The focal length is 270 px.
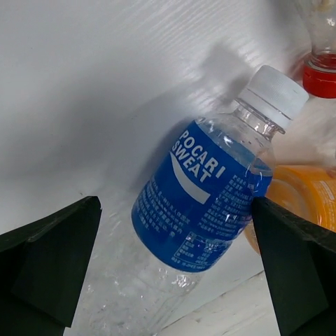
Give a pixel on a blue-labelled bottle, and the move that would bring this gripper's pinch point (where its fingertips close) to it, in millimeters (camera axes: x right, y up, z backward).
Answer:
[201,196], offset (12, 5, 17)

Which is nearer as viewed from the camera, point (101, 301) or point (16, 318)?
point (16, 318)

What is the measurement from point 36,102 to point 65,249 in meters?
0.08

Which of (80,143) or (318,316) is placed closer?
(318,316)

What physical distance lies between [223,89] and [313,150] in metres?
0.09

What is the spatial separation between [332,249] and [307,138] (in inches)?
5.73

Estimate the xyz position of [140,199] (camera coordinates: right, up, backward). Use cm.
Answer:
(-1.5, -1.8, -16.0)

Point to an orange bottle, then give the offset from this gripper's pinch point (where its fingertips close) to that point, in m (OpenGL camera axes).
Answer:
(323, 206), offset (0.081, -0.003, 0.006)

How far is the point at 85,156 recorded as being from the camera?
17.1 centimetres

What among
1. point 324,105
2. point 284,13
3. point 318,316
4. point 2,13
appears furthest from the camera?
point 324,105

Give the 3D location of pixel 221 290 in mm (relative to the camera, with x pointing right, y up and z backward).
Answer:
(56, -127, -279)

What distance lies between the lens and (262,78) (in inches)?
5.23

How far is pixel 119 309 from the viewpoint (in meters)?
0.26

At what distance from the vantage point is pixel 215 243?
0.14 meters

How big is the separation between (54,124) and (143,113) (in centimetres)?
5.0

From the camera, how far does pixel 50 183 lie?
0.577 feet

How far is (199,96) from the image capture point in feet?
0.54

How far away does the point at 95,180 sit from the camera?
18.1 cm

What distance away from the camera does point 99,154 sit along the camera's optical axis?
17.2 centimetres
